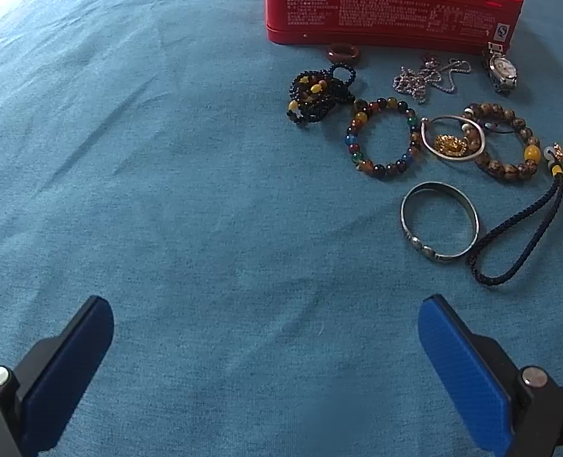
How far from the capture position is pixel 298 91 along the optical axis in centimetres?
23.6

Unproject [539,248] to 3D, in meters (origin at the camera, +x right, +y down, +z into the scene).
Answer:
(0.165, 0.016, 0.195)

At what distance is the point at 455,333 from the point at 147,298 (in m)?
0.15

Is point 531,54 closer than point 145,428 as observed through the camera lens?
No

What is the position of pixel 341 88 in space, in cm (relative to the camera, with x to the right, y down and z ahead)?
(4.3, -9.9, 24.9)

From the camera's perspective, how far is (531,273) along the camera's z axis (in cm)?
18.6

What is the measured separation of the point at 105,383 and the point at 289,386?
89 millimetres

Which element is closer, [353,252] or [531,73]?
[353,252]

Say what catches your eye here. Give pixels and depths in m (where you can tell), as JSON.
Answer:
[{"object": "silver bangle", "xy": [439, 222]}, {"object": "gold charm", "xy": [521, 234], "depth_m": 0.199}, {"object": "silver chain", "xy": [430, 77]}, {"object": "brown ring", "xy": [344, 52]}, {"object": "brown bead bracelet", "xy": [503, 141]}, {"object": "watch", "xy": [503, 71], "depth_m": 0.262}]

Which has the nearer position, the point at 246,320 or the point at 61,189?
the point at 246,320

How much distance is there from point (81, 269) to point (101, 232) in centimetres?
2.6

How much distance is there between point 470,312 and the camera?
176 mm

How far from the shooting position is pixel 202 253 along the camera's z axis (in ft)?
0.64

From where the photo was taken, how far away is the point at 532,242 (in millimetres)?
188

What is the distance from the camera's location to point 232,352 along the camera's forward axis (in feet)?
0.55

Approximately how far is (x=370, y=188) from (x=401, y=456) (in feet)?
0.49

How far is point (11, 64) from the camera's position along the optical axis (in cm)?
31.3

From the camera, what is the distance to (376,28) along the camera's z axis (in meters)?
0.29
